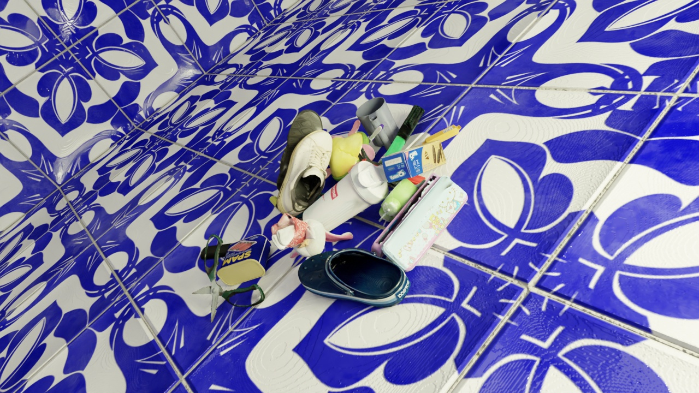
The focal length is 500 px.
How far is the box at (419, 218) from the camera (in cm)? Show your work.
Edge pixels: (453, 182), (389, 260)
True span across the view ≈ 20.0 cm
Span in pixels = √((453 − 389)² + (260 − 182)²) = 101 px
Distance from the camera = focal length × true span / span in pixels = 500 × 20.0 / 101 = 99.0 cm
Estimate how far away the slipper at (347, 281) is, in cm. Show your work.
Edge pixels: (300, 265), (409, 286)
True span across the view ≈ 21.2 cm
Span in pixels = √((409 − 300)² + (286 − 265)²) = 111 px
Distance from the camera = focal length × true span / span in pixels = 500 × 21.2 / 111 = 95.5 cm
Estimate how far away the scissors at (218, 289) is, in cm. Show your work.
Edge pixels: (212, 234), (212, 321)
True span across the view ≈ 19.6 cm
Span in pixels = 321 − 234 = 87 px
Distance from the camera = focal length × true span / span in pixels = 500 × 19.6 / 87 = 112.6 cm
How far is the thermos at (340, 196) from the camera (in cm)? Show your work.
Edge pixels: (320, 222), (382, 166)
True span across the view ≈ 18.3 cm
Span in pixels = √((382 − 320)² + (222 − 166)²) = 84 px
Distance from the camera = focal length × true span / span in pixels = 500 × 18.3 / 84 = 108.9 cm
